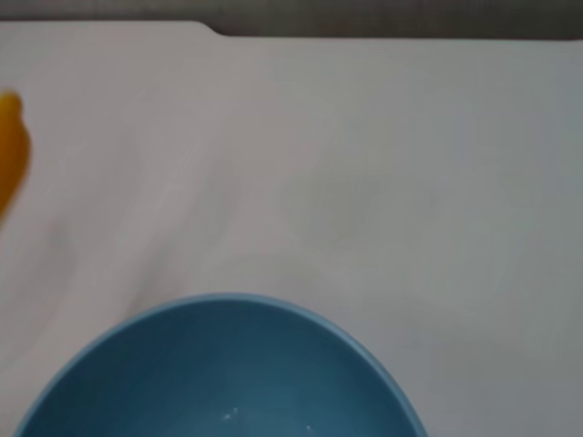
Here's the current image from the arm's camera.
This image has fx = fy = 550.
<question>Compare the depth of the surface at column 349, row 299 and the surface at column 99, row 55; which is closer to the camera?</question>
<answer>Closer: the surface at column 349, row 299</answer>
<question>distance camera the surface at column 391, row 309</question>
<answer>32.0 cm.</answer>
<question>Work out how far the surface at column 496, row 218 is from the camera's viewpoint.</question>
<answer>It's about 33.9 cm away.</answer>
